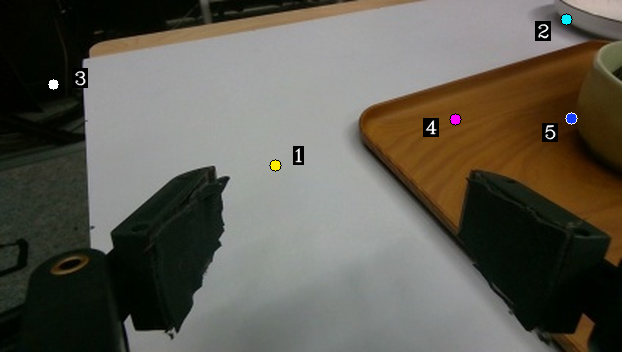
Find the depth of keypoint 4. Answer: approx. 28.4cm
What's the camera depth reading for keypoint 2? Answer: approx. 42.7cm
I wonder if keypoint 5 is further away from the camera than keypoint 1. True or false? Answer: true
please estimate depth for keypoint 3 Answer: approx. 119.8cm
